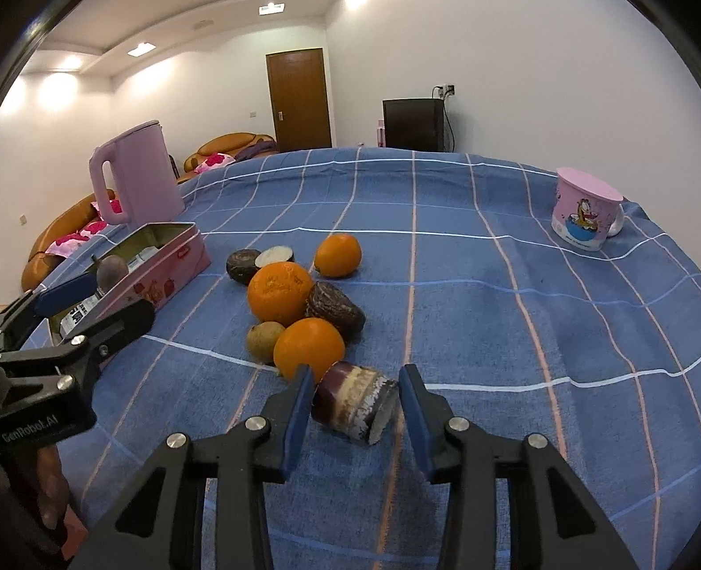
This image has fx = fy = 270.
- Camera distance of the spot at pixel (411, 508) (cm)? Leave out the unit.
= 8.5
- Of the spot at pixel (552, 344) and the spot at pixel (211, 279), which one is farther from the camera?
= spot at pixel (211, 279)
- What distance is the spot at pixel (301, 346) from the camera at (cm)? Leave out the unit.
= 13.5
- The spot at pixel (216, 105) is how far from the camera (cm)? Leave out the unit.
= 304.9
- the camera and the spot at pixel (304, 128) less than 850 centimetres apart?
= Yes
- What's the depth to the spot at pixel (446, 139) (cm)? Leave out the unit.
= 140.8
